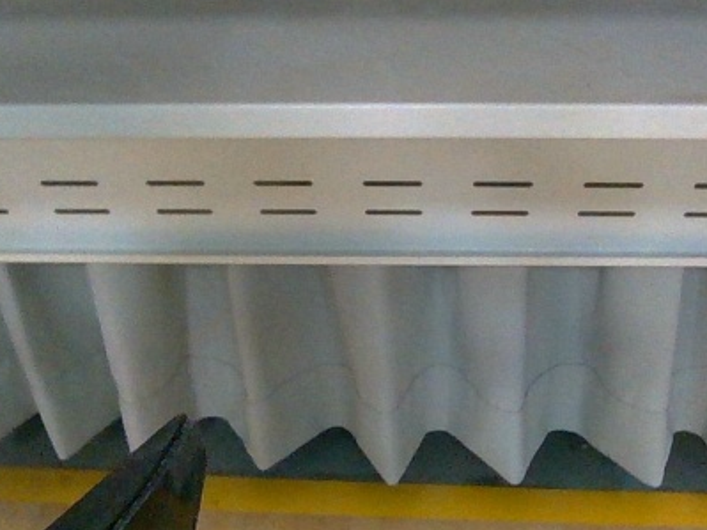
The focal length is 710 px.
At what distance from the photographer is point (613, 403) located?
744mm

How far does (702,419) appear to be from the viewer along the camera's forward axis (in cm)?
78.0

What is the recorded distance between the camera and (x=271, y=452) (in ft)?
2.59

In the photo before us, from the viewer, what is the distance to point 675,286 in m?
0.66

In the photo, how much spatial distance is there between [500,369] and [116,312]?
1.286ft

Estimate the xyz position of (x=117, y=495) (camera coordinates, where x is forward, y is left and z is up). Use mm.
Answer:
(82, 27, -26)

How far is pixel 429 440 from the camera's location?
844 mm

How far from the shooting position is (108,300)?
70.3cm

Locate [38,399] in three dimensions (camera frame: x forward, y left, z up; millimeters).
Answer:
(800, 347, -149)

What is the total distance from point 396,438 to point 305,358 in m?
0.13

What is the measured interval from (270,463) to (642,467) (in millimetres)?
405

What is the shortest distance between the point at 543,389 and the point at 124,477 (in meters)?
0.75

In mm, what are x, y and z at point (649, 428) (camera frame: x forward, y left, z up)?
(727, -313, -173)

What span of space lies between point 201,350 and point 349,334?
0.628 feet

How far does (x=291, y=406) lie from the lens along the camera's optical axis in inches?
31.42

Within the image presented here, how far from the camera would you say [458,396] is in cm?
78.4

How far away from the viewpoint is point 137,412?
30.42 inches
